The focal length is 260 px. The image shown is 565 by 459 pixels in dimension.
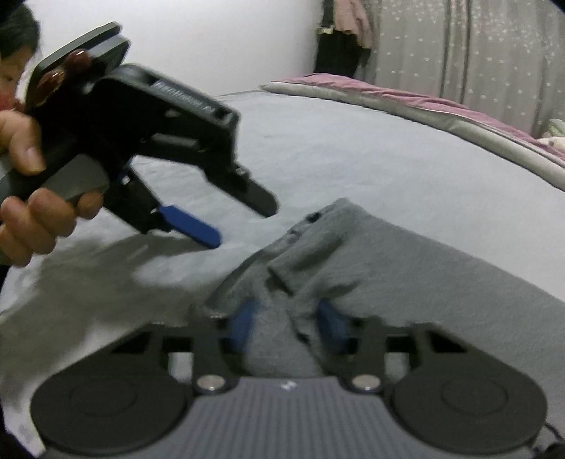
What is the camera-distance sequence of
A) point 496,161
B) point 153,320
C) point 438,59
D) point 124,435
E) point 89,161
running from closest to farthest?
point 124,435
point 89,161
point 153,320
point 496,161
point 438,59

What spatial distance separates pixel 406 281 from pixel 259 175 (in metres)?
0.229

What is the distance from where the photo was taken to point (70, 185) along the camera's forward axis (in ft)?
0.340

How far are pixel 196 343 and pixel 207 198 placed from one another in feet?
0.737

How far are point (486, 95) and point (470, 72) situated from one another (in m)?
0.234

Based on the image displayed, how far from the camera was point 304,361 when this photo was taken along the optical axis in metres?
0.120

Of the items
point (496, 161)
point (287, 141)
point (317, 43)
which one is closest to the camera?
point (287, 141)

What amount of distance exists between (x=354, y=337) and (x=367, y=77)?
2801 mm

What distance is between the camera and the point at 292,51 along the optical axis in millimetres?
1979

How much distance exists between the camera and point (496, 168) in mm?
497

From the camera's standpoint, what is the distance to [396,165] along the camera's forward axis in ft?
1.300

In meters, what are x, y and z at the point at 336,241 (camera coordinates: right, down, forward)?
(0.035, -0.001, 0.185)

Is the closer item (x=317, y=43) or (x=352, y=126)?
(x=352, y=126)

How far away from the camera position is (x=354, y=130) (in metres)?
0.582

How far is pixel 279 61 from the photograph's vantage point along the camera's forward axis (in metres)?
1.940

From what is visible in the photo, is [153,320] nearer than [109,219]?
Yes

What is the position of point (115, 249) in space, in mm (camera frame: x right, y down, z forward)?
(-156, 6, 200)

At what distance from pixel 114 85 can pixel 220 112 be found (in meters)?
0.056

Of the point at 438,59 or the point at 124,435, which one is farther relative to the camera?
the point at 438,59

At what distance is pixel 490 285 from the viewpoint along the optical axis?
0.150 metres

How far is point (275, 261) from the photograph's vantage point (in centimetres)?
16.4

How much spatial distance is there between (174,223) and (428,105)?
1.030 metres

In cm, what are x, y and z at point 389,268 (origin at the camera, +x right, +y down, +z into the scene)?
(7.0, 1.8, 17.1)
